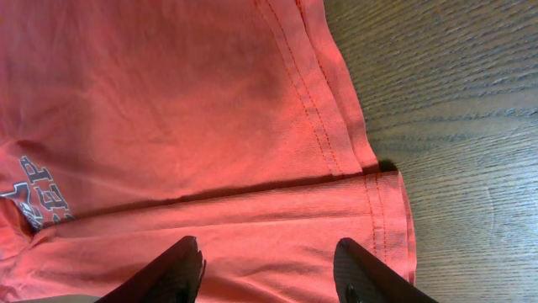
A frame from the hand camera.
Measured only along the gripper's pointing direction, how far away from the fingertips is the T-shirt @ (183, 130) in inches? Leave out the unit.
4.8
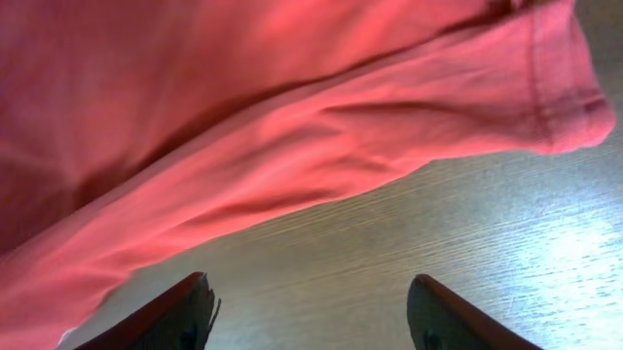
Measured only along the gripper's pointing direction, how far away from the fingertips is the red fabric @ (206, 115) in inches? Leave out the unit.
6.0
